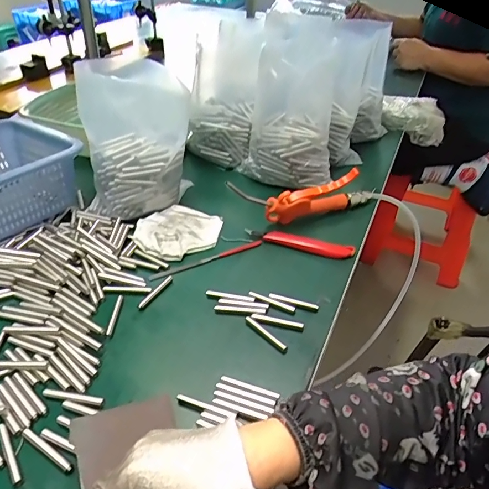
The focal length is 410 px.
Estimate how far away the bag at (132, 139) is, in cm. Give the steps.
Opposite edges: (134, 60), (134, 218)
Actual size ≈ 22.1 cm
Apparent size = 218 - 60 = 158 px
Depth = focal length * actual size / apparent size = 410 * 22.1 / 158 = 57.3 cm
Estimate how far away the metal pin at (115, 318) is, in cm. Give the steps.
Opposite edges: (122, 294), (107, 337)
Actual size ≈ 5.0 cm
Apparent size = sqrt((122 - 107)^2 + (337 - 294)^2) = 46 px
Depth = focal length * actual size / apparent size = 410 * 5.0 / 46 = 44.6 cm
